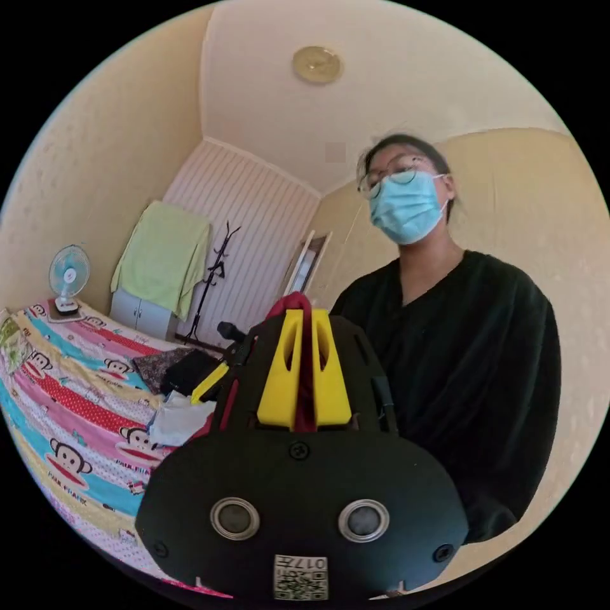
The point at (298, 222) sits 120 in from the camera.
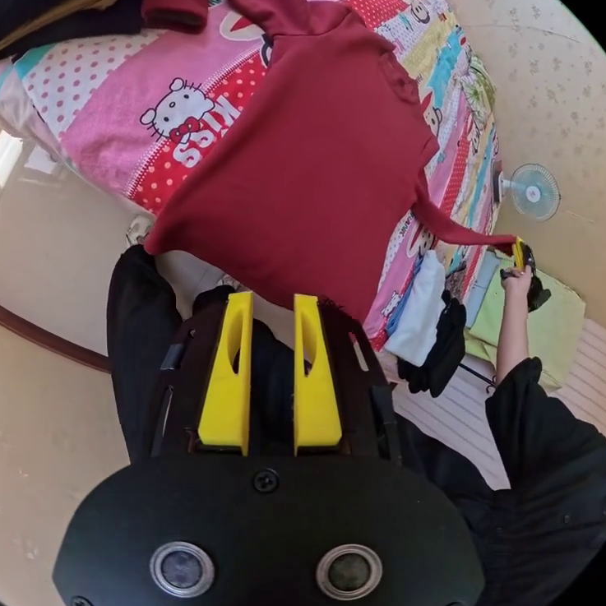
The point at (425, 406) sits 101 in from the camera.
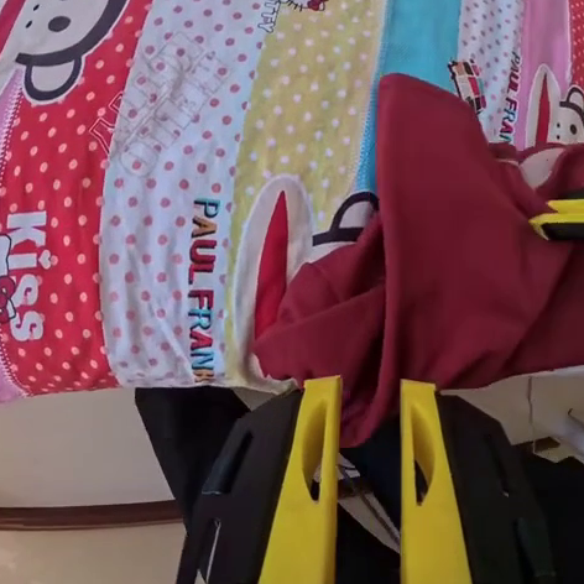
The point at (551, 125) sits 18 in from the camera.
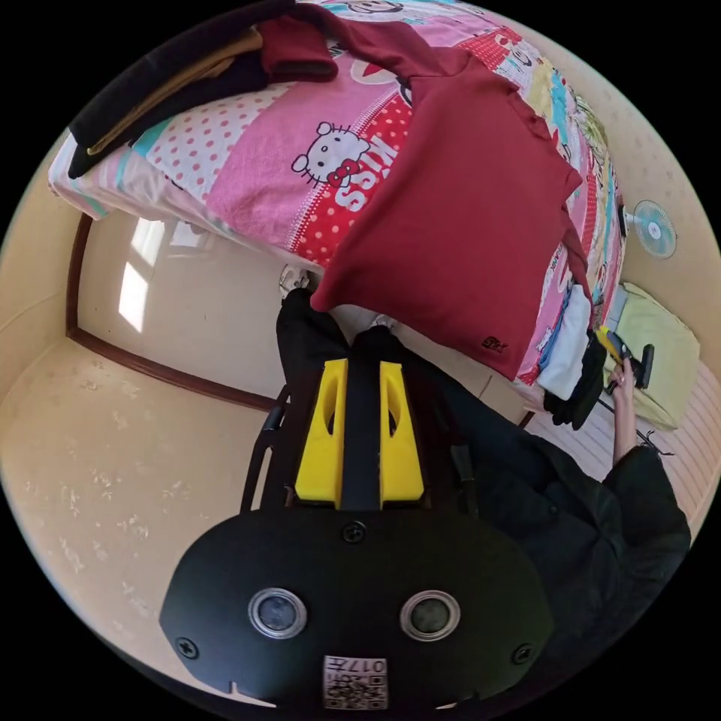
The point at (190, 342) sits 32 in from the camera.
